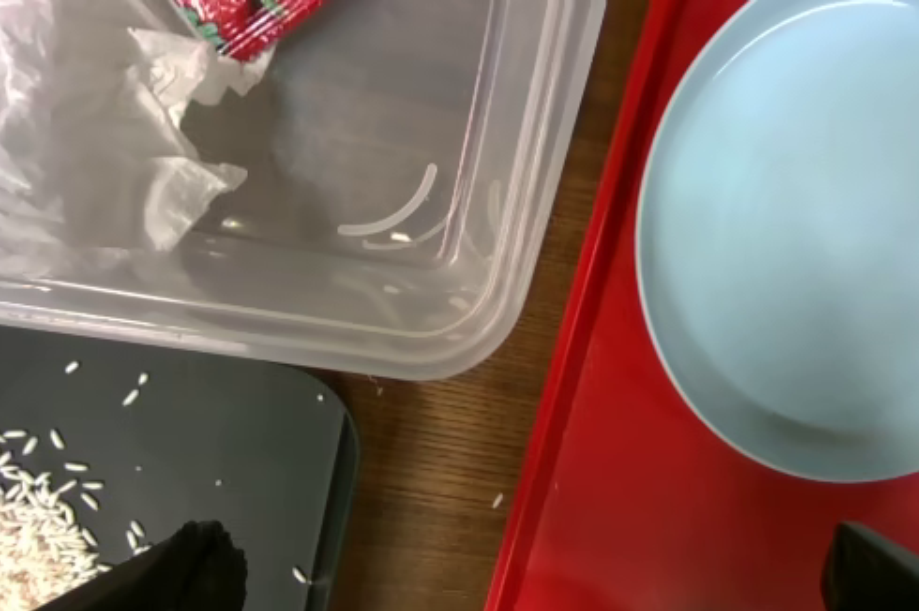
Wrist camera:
Q: Before grasping the crumpled napkin at (45, 130), what lateral and vertical alignment move is needed? Report lengths in centimetres. Return JSON. Use signs: + is right and down.
A: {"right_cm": -14.1, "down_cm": -5.0}
Q: am i left of the black tray at (214, 432)
Return JSON.
A: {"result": false}
Q: how far ahead of the gripper tips is the black tray at (214, 432) along its axis
Report lengths in centimetres. Return JSON.
A: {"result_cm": 10.2}
